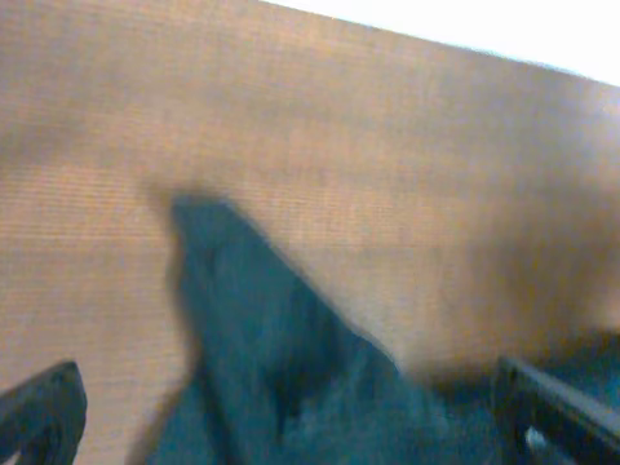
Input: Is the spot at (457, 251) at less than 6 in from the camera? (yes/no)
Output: No
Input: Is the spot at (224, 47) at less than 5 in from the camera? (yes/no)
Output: No
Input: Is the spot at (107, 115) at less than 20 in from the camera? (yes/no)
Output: Yes
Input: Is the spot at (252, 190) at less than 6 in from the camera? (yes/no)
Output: No
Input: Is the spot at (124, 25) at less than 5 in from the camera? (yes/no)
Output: No
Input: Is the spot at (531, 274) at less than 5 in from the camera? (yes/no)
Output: No
